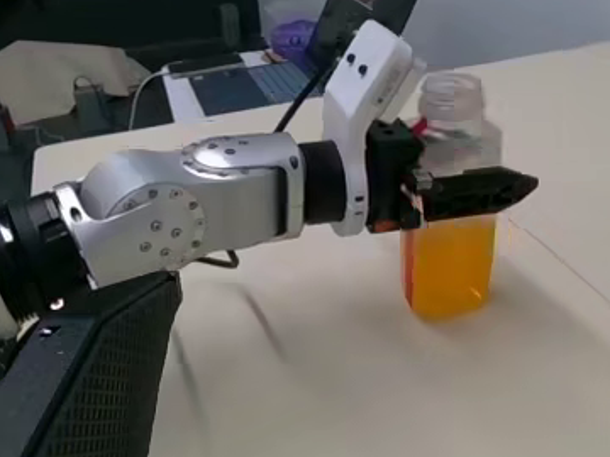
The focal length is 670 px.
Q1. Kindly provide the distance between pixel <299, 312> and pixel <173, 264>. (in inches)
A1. 5.2 inches

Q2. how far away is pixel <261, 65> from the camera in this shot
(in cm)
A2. 122.7 centimeters

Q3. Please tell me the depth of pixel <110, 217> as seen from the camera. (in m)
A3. 0.312 meters

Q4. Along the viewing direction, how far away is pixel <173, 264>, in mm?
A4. 337 millimeters

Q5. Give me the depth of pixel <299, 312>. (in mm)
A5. 448 millimeters

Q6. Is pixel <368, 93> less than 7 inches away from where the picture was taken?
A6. no

